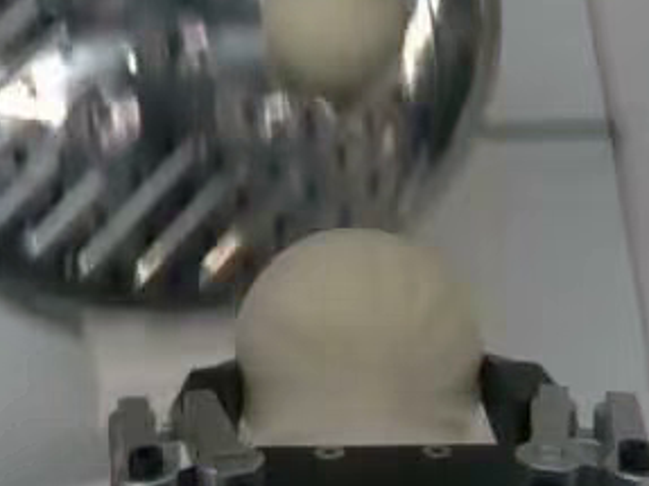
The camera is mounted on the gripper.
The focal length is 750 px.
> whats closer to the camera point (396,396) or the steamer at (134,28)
Point (396,396)
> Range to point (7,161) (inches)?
13.8 inches
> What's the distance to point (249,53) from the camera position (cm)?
38.0 centimeters
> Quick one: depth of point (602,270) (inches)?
21.5 inches
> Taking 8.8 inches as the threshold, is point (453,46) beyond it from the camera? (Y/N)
Y
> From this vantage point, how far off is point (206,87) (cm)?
37.4 centimeters
